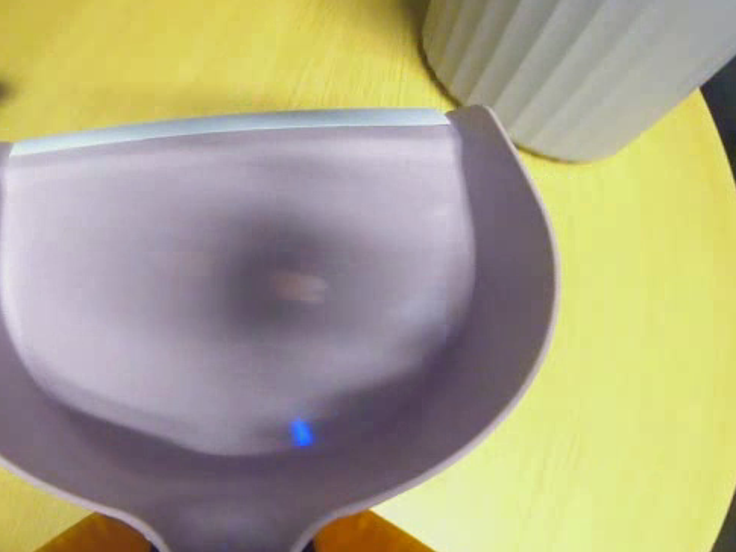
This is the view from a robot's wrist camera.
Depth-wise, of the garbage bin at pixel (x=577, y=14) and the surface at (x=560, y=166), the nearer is the garbage bin at pixel (x=577, y=14).
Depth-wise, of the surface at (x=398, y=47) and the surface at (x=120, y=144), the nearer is the surface at (x=120, y=144).
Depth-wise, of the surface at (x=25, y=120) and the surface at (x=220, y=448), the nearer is the surface at (x=220, y=448).
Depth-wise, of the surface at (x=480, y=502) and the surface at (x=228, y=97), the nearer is the surface at (x=480, y=502).
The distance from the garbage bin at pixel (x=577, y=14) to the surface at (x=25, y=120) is 295 mm.
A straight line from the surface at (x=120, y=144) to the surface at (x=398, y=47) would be 204 mm long.
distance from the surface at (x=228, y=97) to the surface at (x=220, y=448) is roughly 204 mm
